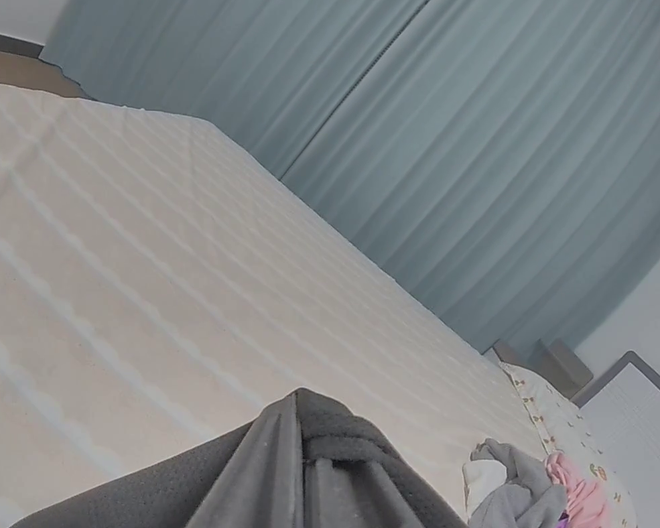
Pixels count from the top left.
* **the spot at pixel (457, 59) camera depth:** 125 centimeters
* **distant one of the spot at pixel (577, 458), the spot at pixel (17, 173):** the spot at pixel (577, 458)
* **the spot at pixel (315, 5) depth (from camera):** 124 centimeters
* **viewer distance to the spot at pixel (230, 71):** 136 centimeters
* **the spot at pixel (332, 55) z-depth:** 130 centimeters
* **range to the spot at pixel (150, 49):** 135 centimeters
